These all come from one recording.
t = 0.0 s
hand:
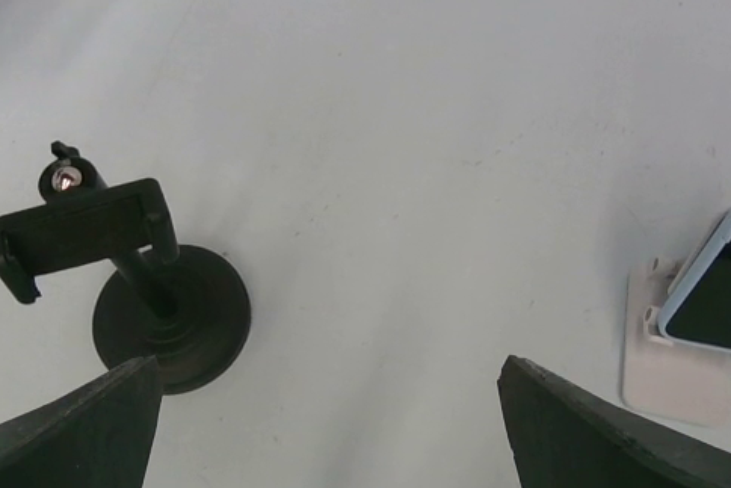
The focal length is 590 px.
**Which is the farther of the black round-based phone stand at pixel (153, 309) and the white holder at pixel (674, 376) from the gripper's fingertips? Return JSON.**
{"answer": "white holder"}

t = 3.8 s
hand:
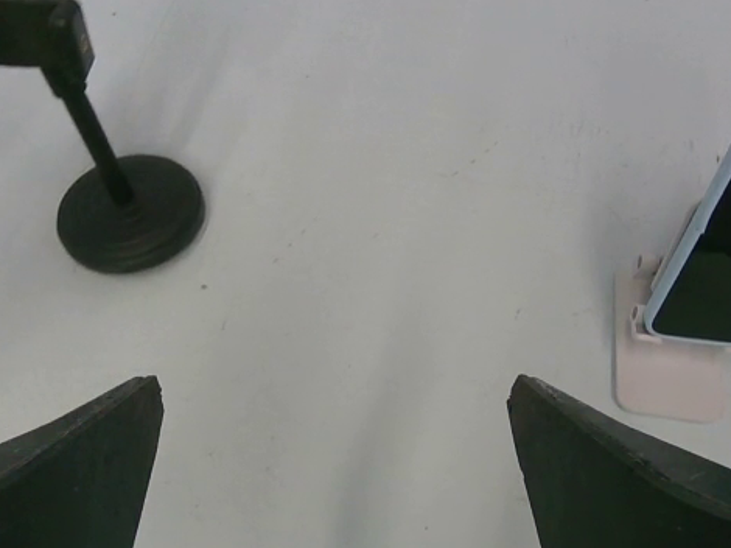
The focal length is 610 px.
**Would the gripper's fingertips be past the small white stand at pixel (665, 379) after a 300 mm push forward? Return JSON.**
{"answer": true}

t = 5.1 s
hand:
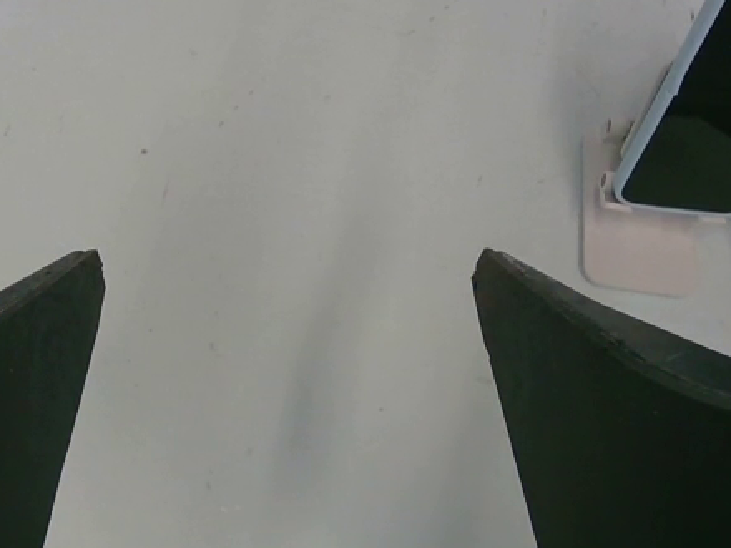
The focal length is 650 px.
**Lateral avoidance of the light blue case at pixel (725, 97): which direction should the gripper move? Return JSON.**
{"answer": "left"}

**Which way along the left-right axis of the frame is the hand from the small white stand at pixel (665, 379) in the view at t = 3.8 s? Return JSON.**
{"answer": "left"}

